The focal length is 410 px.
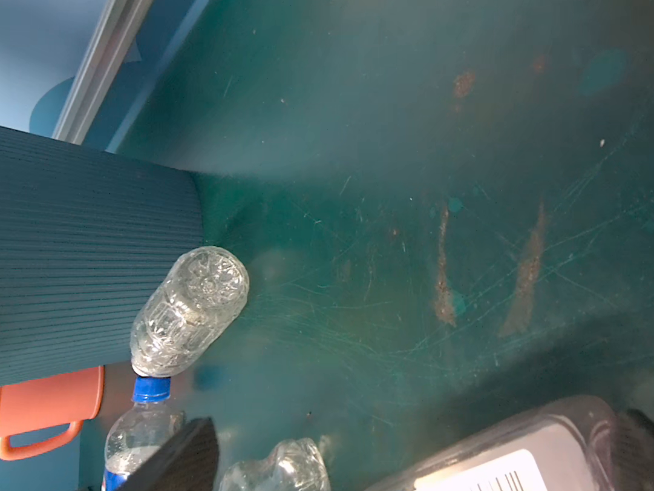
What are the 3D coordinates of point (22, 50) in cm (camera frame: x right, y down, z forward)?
(-37.3, -23.2, 56.6)

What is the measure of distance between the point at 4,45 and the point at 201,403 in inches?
18.74

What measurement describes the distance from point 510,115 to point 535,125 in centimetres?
1.4

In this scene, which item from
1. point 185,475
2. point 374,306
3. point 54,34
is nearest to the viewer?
point 185,475

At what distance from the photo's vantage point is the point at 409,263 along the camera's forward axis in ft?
0.731

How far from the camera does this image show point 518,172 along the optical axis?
0.172m

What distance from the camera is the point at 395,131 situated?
236 mm

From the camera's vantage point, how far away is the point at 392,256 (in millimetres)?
234

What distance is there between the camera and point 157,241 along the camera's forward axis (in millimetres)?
424

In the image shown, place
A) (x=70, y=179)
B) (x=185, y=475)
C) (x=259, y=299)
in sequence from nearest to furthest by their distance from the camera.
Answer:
1. (x=185, y=475)
2. (x=259, y=299)
3. (x=70, y=179)

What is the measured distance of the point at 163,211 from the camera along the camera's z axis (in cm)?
43.5

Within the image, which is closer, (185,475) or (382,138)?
(185,475)

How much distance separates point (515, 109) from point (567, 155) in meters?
0.034

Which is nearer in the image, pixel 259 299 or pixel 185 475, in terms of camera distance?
pixel 185 475

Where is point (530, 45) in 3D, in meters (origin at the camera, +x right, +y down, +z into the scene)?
(0.094, -0.087, 0.168)

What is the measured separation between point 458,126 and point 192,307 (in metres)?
0.231

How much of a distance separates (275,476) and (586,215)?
20.6 cm

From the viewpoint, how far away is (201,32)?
506 mm

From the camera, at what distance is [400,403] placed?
0.736ft

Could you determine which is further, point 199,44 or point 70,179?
point 199,44

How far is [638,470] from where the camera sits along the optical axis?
0.078 m

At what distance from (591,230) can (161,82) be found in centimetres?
61.0

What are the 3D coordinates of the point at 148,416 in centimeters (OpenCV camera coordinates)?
(-16.3, 14.9, 44.2)
